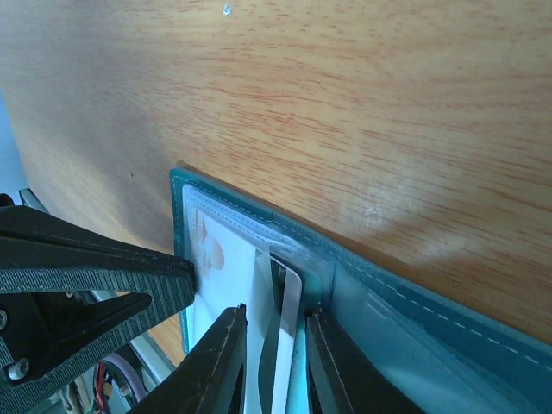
| the spot at (531,176) distance from lens | 5.5 cm |
| the spot at (423,153) observed depth | 6.7 cm |
| camera depth of the spot at (363,119) | 7.4 cm |
